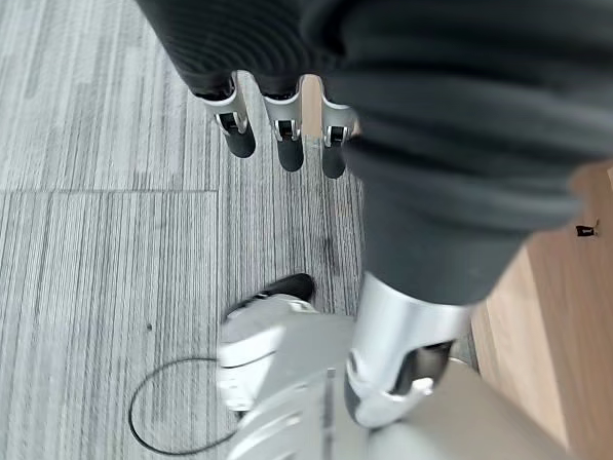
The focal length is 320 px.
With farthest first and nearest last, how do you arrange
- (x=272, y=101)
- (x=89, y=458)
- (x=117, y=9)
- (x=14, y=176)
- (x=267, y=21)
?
(x=117, y=9) > (x=14, y=176) > (x=89, y=458) > (x=272, y=101) > (x=267, y=21)

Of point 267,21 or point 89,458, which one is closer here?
point 267,21

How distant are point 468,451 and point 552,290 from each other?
67.4 cm

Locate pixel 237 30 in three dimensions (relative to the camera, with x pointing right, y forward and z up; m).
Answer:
(-0.014, 0.071, 0.042)

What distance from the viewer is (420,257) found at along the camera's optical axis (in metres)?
0.07

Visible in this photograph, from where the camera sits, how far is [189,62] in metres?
0.09

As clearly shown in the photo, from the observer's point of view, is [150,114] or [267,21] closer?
[267,21]

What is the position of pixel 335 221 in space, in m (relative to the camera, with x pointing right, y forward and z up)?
(0.062, 0.688, 0.018)

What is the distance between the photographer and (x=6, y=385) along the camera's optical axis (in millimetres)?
541

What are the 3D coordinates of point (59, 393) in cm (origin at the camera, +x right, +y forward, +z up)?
(-43.0, 54.6, -28.5)

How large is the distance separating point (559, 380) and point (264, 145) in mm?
731

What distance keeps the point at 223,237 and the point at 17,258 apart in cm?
37.3

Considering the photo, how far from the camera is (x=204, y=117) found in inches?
28.74

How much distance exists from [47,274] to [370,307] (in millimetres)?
716

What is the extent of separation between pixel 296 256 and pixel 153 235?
0.28 meters

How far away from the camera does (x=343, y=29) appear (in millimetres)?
58

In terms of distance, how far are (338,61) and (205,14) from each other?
29mm

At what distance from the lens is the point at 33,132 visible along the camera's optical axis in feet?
2.22

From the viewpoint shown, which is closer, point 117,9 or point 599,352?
point 599,352

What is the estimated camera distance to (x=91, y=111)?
706 millimetres

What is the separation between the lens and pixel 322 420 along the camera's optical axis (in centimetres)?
12.8

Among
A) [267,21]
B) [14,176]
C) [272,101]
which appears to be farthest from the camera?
[14,176]

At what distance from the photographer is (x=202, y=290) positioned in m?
0.62
